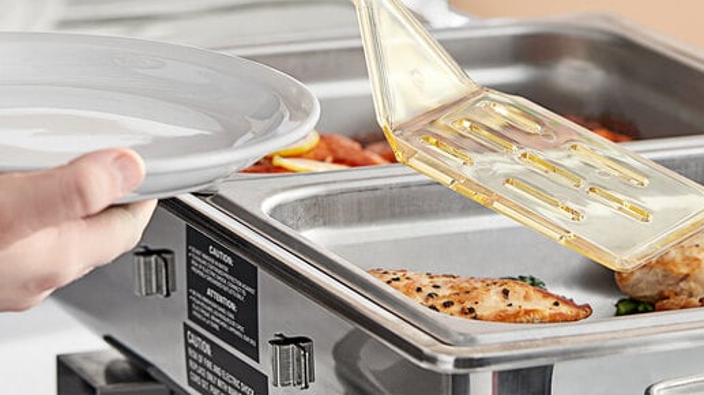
Which object lies further away from the lens, the spot at (x=117, y=232) or the amber plastic spatula? -> the amber plastic spatula
camera to the orange food slice at (x=304, y=164) distance pls
Give it in centimeters. Round it. -> approx. 120 cm
Find the real distance, not the image one, between the amber plastic spatula at (x=452, y=102) and the orange food slice at (x=304, y=164). Give it in centimeters. Round it. -> approx. 14 cm
how far the spot at (x=313, y=269) from the cooked chicken breast at (x=484, y=297)
Give it in centimeters. Round it. -> approx. 7 cm
please estimate depth for the cooked chicken breast at (x=484, y=297)
Give it in centimeters. Round it. -> approx. 102 cm
Please give distance of the spot at (x=571, y=158) from the spot at (x=117, y=232). Give it in centimeters. Round it. -> approx. 20 cm
